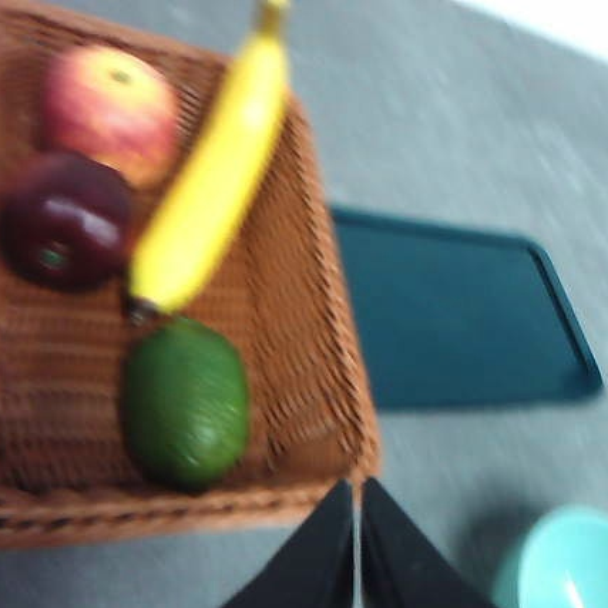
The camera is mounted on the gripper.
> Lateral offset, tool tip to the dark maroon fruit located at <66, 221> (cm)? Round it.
Left: 13 centimeters.
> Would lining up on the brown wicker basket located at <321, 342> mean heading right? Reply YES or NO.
NO.
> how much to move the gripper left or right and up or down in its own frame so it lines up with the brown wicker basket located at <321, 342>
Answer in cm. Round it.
Left: 2 centimeters, then down: 5 centimeters.
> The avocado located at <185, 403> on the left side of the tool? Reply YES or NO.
YES.
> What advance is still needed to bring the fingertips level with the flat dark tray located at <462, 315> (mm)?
358 millimeters.
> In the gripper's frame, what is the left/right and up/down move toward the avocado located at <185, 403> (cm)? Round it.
Left: 8 centimeters, then down: 5 centimeters.
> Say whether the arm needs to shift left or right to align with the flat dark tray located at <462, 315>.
Right.
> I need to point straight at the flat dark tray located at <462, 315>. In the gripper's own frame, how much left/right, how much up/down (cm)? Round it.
Right: 8 centimeters, then down: 8 centimeters.
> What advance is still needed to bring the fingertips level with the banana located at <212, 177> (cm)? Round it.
26 centimeters.
